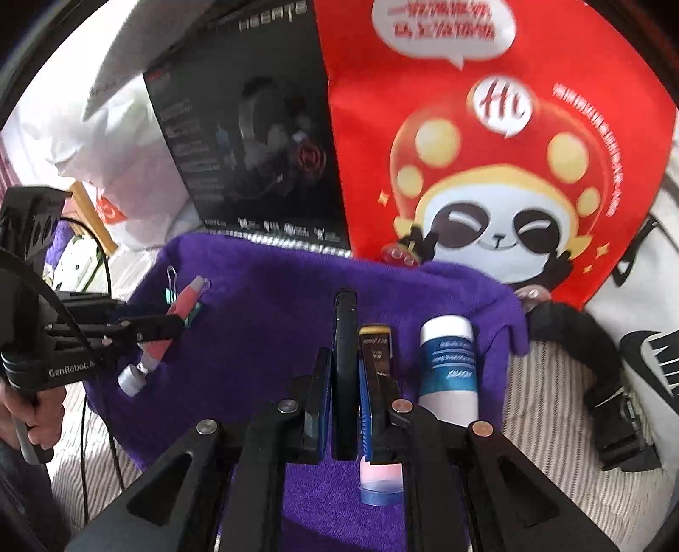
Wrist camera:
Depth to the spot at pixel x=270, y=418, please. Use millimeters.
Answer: 72 mm
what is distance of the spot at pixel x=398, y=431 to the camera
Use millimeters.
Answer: 72 mm
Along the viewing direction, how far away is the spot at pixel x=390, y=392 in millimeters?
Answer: 88 mm
